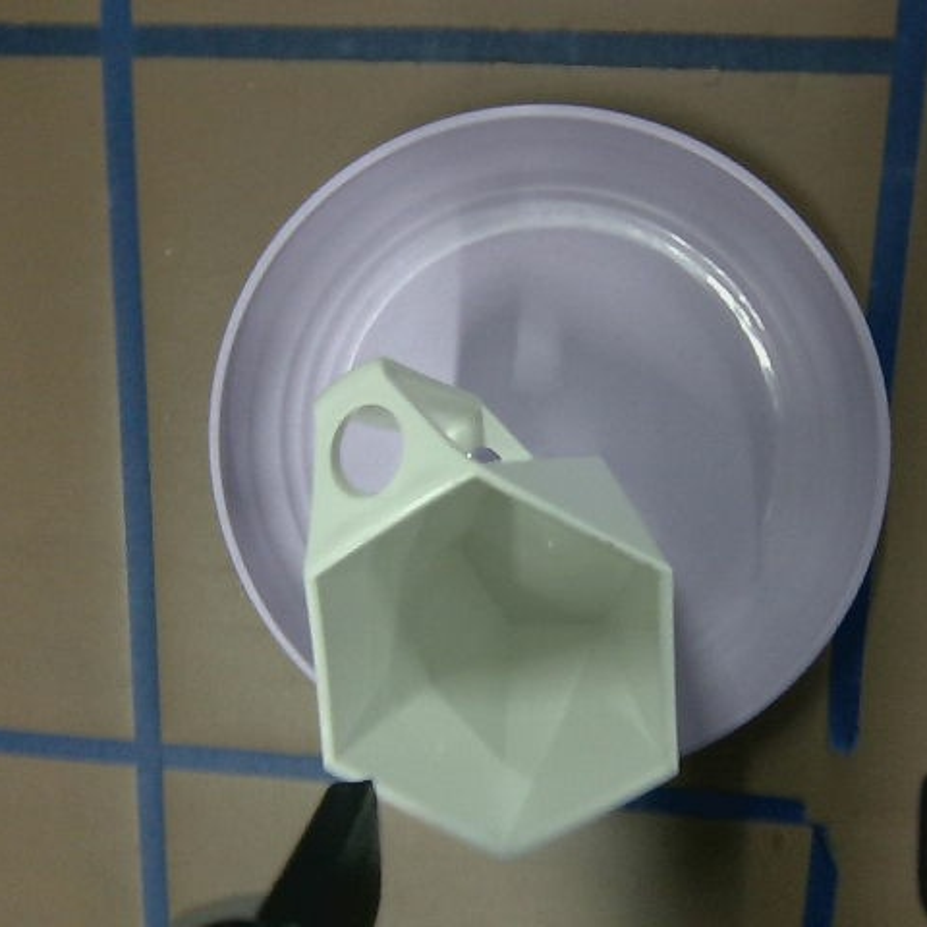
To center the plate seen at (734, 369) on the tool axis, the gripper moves 3.3 centimetres right and 7.5 centimetres up.
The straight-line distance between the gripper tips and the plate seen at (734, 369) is 14.5 centimetres.
